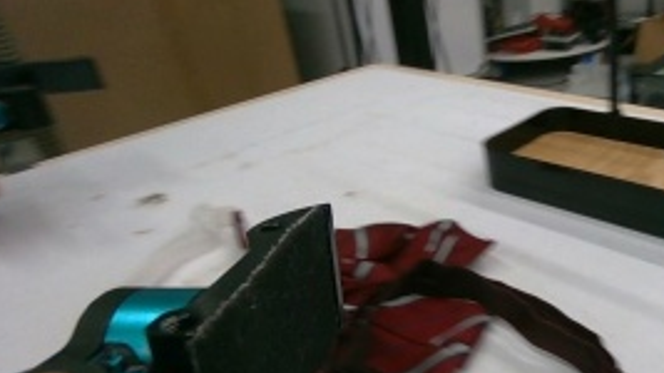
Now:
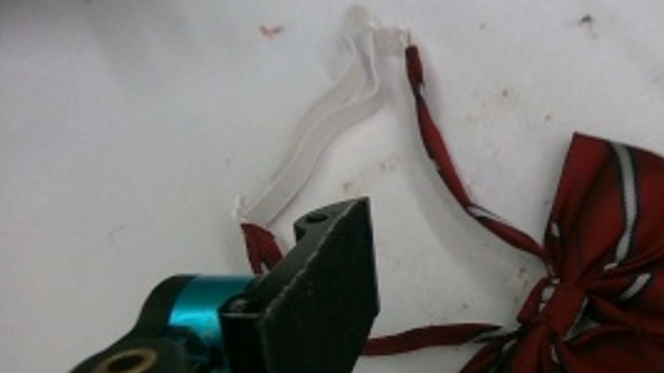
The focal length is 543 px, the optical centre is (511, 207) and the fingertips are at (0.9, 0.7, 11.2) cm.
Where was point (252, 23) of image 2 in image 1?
[128, 232]
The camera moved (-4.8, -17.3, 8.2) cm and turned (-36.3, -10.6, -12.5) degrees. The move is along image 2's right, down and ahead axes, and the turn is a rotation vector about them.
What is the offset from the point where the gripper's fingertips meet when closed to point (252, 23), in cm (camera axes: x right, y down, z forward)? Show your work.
In image 1: (128, 232)
Lens distortion: small
With the camera's turn undone = (128, 232) rotated by (36.3, 10.6, 12.5) degrees = (239, -225)
Shift in y = -225 − 23 = -248 px
Pixels from centre = -225 − 207 = -432 px
Depth = (focal length × move down − pixels from centre × move ahead) / shift = (543 × (-17.3) − (-432) × 8.2) / (-248) = (-9393.9 − (-3542.4)) / (-248) = -5851.5 / (-248) = 23.6 cm
Right of the camera ≈ -11.4 cm
Down from the camera ≈ -8.1 cm
Offset = (right, down, depth) − fingertips = (-11.4, -8.1, 23.6) − (0.9, 0.7, 11.2) = (-12.3, -8.8, 12.4) cm
Would the fingertips close on that exact spot? no
